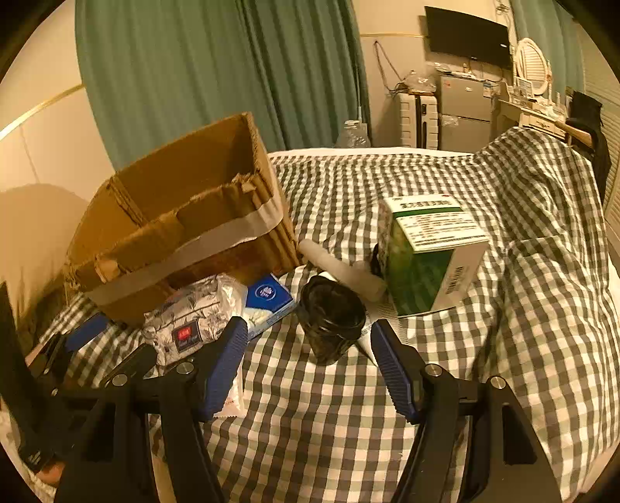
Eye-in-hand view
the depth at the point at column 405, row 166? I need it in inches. 16.1 in.
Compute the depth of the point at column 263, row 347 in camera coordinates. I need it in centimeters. 22.7 cm.
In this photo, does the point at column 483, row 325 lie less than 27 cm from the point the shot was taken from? Yep.
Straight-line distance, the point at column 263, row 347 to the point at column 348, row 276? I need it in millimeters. 115 mm.
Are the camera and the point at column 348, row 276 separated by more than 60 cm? Nope.
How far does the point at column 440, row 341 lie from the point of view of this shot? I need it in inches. 7.5 in.
